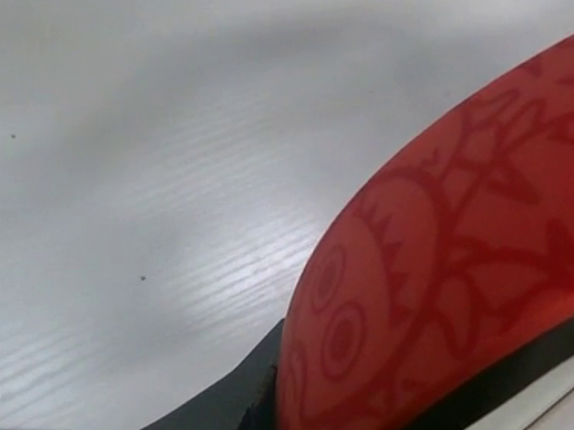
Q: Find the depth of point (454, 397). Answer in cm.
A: It's roughly 6.3 cm from the lens.
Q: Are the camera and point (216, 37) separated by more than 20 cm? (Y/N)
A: Y.
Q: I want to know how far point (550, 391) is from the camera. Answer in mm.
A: It's roughly 466 mm from the lens.
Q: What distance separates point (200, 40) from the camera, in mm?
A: 268 mm or so.
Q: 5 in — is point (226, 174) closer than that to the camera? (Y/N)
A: N.
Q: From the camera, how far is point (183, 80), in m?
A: It's about 0.267 m away.
